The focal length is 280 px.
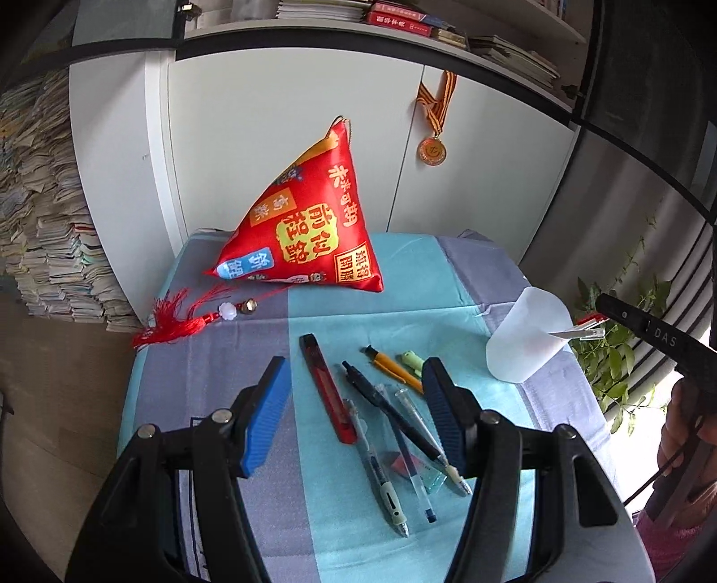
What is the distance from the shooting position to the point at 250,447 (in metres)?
0.07

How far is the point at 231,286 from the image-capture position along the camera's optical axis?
317 millimetres

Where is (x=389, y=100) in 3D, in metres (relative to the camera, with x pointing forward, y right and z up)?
(0.454, 0.059, 0.387)

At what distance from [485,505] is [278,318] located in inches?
11.09

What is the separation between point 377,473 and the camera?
0.19 m

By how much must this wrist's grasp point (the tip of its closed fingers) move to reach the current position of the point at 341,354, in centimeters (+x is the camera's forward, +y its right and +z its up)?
(14.8, -1.9, -2.9)

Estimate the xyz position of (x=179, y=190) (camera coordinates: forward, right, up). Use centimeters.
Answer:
(49.6, -41.0, 23.1)

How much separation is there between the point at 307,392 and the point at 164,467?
196mm

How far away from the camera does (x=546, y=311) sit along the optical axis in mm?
258

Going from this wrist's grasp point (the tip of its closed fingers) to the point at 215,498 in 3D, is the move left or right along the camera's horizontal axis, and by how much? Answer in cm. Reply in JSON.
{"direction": "left", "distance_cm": 3.3}

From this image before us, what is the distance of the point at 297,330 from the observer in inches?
11.40

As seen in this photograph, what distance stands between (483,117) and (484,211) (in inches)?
10.74

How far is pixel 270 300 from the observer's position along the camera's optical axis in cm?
31.4

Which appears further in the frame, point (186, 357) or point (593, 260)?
point (593, 260)

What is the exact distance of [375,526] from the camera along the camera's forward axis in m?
0.16

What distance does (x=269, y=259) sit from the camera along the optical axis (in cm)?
26.0

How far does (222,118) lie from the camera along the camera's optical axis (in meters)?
0.41

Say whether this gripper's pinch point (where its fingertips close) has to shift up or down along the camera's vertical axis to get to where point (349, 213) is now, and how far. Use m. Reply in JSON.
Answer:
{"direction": "up", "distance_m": 0.118}

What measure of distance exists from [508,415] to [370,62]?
2.002 feet

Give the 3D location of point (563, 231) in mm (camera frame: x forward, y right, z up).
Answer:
(711, 675, 203)

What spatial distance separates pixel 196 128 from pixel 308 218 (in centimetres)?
41.1

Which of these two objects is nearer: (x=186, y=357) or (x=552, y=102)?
(x=186, y=357)

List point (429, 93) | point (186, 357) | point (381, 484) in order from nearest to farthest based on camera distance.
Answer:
1. point (381, 484)
2. point (186, 357)
3. point (429, 93)

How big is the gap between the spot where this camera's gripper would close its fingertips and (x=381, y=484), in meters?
0.14

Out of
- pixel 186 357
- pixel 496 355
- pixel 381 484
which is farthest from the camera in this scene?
pixel 496 355

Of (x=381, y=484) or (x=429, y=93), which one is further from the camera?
(x=429, y=93)

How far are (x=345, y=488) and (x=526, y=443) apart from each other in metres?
0.18
